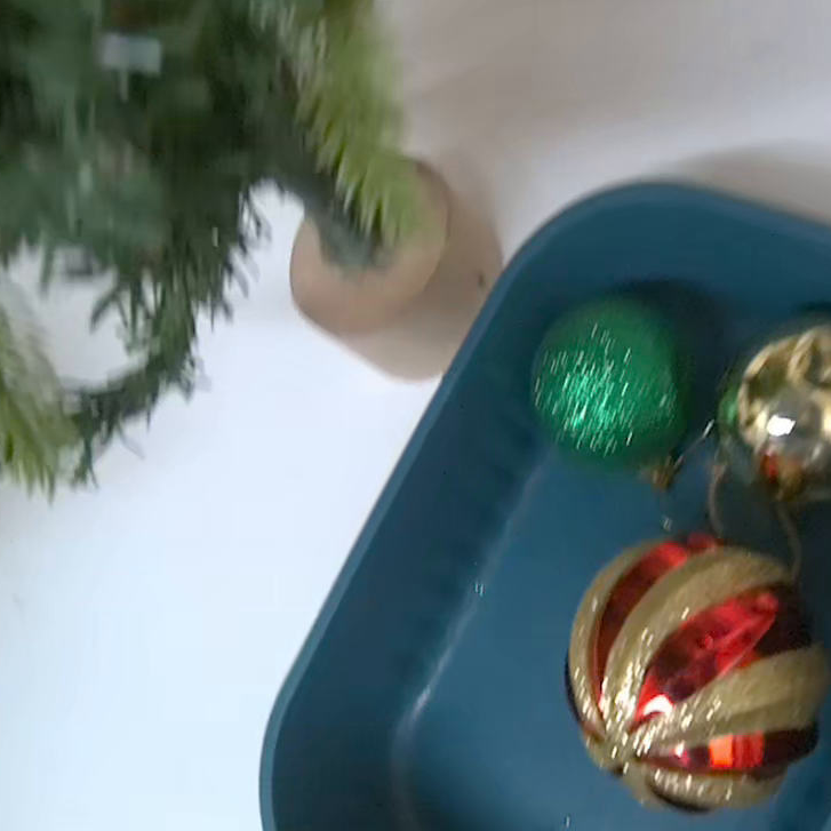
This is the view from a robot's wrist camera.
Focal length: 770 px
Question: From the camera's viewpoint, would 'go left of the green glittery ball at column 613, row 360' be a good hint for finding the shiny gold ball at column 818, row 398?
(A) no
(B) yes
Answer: A

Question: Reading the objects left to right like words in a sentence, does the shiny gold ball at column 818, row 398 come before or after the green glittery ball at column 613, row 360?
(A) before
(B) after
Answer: B

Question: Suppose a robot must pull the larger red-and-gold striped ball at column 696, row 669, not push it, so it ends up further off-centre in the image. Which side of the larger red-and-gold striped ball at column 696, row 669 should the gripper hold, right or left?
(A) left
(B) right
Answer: B

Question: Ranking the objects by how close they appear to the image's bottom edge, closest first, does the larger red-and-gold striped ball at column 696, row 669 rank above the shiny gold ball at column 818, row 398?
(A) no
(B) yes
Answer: B

